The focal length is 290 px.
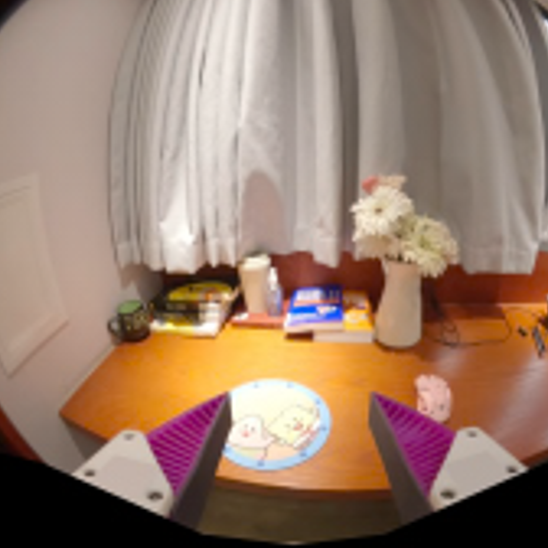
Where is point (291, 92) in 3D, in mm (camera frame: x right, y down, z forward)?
(39, -483, 648)

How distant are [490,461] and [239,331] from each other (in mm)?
728

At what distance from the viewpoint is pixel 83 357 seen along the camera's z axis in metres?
0.585

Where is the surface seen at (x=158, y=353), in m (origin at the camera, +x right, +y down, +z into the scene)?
(-0.304, 0.203, 0.680)

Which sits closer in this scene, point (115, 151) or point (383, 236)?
point (383, 236)

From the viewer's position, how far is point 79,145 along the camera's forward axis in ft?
1.736

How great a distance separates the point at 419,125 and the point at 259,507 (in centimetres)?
160.0

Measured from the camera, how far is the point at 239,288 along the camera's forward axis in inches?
32.11

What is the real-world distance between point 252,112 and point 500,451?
685mm

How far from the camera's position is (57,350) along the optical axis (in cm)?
49.8

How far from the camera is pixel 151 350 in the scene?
69.2 cm

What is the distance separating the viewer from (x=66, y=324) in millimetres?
540

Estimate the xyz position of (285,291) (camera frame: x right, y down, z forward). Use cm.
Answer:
(3.5, 5.5, 88.8)

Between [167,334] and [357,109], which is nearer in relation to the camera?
[357,109]

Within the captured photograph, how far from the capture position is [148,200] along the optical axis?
0.651 metres

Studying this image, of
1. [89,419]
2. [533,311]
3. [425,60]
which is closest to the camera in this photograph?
[89,419]

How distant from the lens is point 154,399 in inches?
20.65

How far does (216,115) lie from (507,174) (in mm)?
743

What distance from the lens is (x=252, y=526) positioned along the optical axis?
0.877 m

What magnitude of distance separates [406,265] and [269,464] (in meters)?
0.470

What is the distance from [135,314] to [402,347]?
0.694 m

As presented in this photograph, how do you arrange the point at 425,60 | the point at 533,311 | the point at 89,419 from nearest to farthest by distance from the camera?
the point at 89,419 < the point at 425,60 < the point at 533,311

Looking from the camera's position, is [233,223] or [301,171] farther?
[301,171]
